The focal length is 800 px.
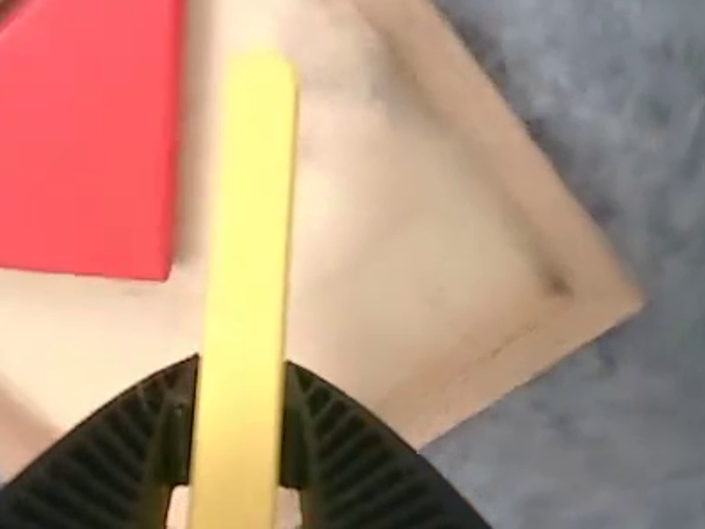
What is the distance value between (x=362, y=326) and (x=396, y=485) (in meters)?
0.062

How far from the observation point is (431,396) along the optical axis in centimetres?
15.8

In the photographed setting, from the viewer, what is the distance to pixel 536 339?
0.508ft

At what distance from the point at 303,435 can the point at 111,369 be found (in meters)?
0.067

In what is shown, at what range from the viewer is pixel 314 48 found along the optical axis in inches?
5.35

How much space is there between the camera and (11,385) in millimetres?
158

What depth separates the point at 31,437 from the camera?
0.523 feet

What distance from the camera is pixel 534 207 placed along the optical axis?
144 millimetres

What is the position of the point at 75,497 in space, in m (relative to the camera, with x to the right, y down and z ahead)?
(-0.032, 0.027, 0.092)

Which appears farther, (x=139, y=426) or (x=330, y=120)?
(x=330, y=120)

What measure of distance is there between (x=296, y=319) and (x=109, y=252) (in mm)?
39

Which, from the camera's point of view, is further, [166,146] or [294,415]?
[166,146]

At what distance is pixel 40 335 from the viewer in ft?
0.510

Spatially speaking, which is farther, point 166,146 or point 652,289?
point 652,289

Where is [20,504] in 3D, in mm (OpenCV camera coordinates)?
(-38, 28, 90)

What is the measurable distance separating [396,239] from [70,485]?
7.8cm

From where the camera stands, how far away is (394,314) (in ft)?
0.521
